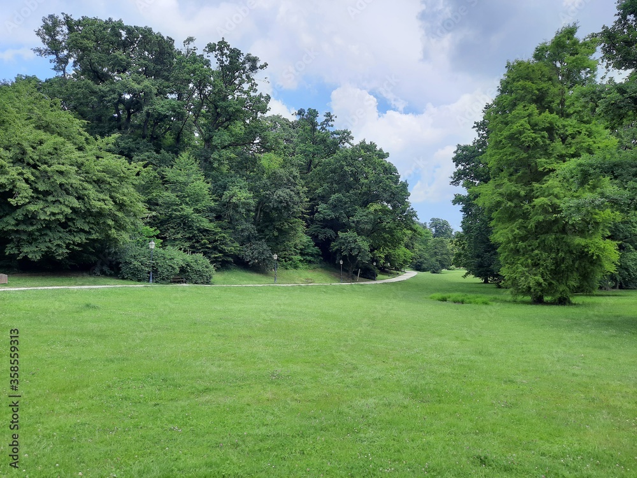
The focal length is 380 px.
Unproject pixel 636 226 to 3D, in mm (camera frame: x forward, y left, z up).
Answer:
(25547, -21163, 828)

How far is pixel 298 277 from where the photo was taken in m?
42.2

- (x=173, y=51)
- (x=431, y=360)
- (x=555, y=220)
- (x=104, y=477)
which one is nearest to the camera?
(x=104, y=477)

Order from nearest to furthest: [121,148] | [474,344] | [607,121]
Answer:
[474,344] < [607,121] < [121,148]

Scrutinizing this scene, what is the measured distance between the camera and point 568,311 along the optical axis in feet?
61.2

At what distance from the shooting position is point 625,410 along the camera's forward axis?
5820mm

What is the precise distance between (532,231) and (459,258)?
69.5ft

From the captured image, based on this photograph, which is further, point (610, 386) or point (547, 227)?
point (547, 227)

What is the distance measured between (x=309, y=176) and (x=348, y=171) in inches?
302

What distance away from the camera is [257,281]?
119ft

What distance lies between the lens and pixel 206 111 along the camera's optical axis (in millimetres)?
42656

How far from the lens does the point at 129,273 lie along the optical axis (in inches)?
1024

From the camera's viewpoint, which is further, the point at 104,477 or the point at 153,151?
the point at 153,151

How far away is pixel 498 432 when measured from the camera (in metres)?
4.94

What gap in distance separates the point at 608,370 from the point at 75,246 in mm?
25721

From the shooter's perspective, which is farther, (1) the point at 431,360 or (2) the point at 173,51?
(2) the point at 173,51

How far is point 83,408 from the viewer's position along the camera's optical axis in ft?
17.0

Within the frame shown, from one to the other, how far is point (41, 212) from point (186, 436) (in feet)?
71.0

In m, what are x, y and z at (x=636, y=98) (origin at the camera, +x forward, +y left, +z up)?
(12.83, -10.65, 4.70)

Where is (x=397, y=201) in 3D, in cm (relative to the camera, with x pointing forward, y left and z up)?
(4550, -941, 442)

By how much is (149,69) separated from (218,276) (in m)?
25.3

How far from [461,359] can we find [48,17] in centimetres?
5205

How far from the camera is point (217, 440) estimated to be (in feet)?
14.8
